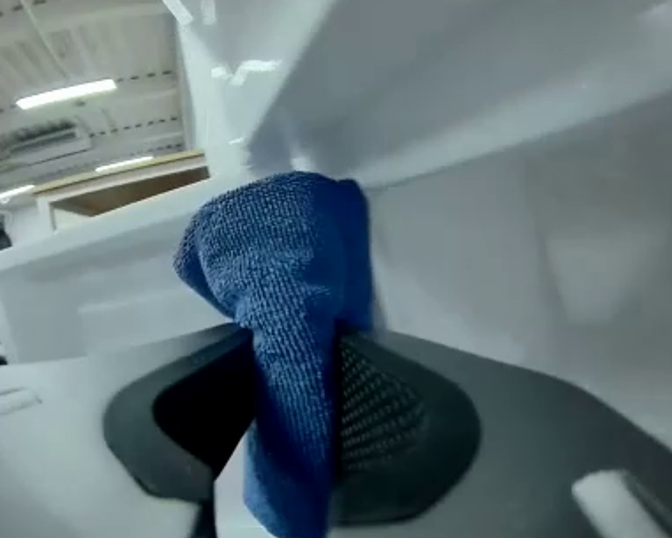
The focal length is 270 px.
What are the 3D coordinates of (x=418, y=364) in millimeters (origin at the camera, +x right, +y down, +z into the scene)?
(23, 27, 77)

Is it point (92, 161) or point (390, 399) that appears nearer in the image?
point (390, 399)

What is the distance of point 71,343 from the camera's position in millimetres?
193

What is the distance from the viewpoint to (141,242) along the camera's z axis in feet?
0.552

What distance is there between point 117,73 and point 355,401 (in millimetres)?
4388

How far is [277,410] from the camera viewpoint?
0.091 m

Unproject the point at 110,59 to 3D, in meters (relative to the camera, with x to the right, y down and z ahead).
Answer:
(-2.782, -2.421, 1.929)

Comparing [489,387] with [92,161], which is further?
[92,161]

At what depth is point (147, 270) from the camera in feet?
0.611

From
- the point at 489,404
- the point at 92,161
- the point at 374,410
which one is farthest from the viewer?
the point at 92,161

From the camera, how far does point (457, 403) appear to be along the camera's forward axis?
6.1 cm

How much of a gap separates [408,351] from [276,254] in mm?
52

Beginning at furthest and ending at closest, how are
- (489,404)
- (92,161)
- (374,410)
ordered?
(92,161) > (374,410) > (489,404)

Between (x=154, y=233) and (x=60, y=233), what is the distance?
0.301 ft

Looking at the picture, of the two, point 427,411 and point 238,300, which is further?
point 238,300

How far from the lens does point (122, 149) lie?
12.460 ft

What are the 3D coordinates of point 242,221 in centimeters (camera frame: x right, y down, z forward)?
(-3.4, -1.6, 9.2)

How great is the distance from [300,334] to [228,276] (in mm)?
33

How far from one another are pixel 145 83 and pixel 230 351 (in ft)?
14.681

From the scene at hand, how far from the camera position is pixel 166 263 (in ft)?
0.605

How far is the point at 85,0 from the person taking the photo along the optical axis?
1.019 metres

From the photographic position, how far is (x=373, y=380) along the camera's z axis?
8.1 centimetres

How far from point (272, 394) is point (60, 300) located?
25.0 cm
